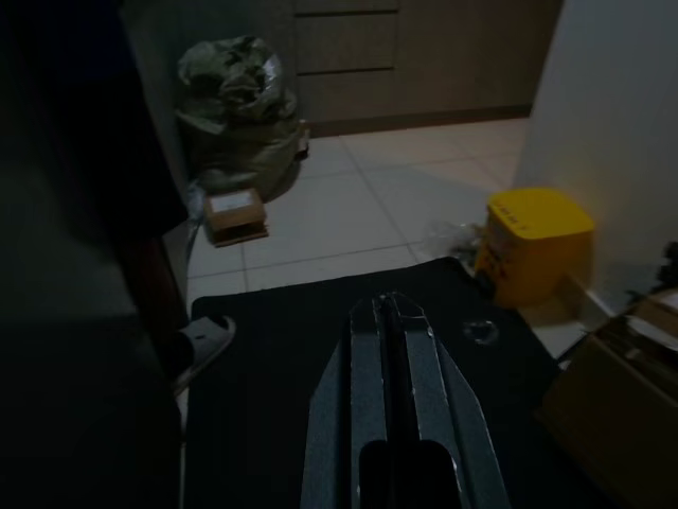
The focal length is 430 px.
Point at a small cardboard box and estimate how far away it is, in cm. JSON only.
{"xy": [234, 214], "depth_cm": 150.4}
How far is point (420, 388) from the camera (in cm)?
7.4
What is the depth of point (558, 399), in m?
0.895
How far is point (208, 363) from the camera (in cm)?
111.6
